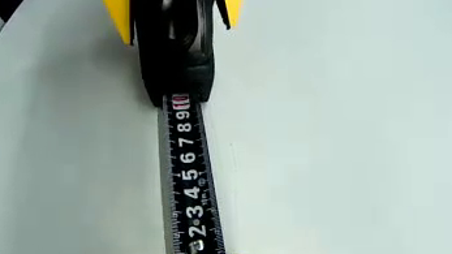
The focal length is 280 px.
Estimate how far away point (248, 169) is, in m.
0.154
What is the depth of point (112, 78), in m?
0.198
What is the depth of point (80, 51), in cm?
22.0
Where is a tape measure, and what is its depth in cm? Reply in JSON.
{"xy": [199, 253], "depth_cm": 11.3}
